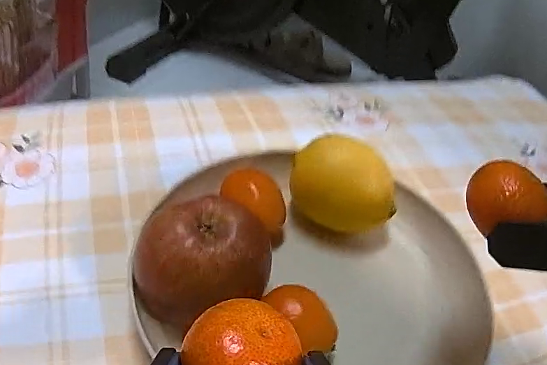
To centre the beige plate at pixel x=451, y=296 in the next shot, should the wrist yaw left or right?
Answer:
right
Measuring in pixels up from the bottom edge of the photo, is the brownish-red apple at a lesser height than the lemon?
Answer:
yes
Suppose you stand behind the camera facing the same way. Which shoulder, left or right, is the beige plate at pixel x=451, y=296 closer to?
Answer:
right
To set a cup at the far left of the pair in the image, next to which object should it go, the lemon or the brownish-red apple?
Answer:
the brownish-red apple
